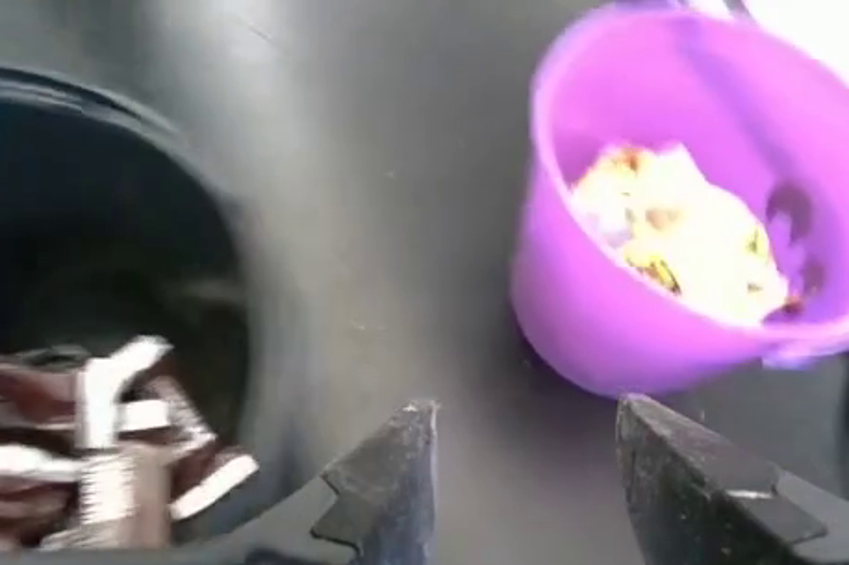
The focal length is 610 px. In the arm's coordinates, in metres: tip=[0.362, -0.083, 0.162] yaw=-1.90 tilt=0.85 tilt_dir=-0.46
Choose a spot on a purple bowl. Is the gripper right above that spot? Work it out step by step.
Purple bowl: at (688, 221)
Going straight down, the gripper lands at: (433, 551)
Offset right in the image ≈ 0.089 m
Offset up in the image ≈ 0.114 m
Image right, in the arm's axes = (cos(yaw), sin(yaw)) = (cos(-1.90), sin(-1.90)) = (-0.323, -0.946)
Image up, in the arm's axes = (-sin(yaw), cos(yaw)) = (0.946, -0.323)
Move = offset right × image right + offset up × image up = 0.089 × (-0.323, -0.946) + 0.114 × (0.946, -0.323) = (0.079, -0.121) m
Target = tip + move = (0.362, -0.083) + (0.079, -0.121) = (0.441, -0.204) m
Length of the move = √(0.079² + (-0.121)²) = 0.145 m
Lined up (within 0.02 m)? 0.145 ≥ 0.02, so no
